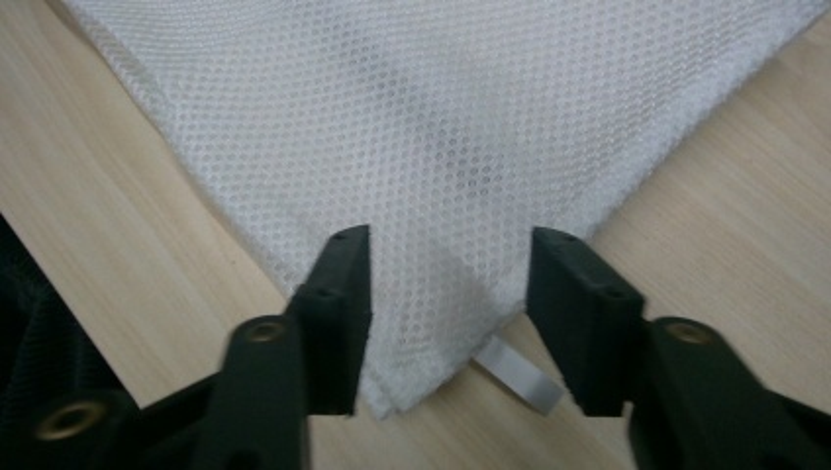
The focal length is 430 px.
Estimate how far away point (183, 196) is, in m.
0.169
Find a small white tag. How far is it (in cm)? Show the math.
Pixel: (520, 376)
Edge pixels: (485, 346), (554, 404)
Size in pixels = sqrt((554 - 485)^2 + (404 - 346)^2) = 90 px
Physical size: about 2.8 cm
Distance from the camera = focal length * physical size / size in pixels = 430 * 2.8 / 90 = 13.4 cm
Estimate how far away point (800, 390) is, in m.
0.128
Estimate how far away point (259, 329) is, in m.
0.070
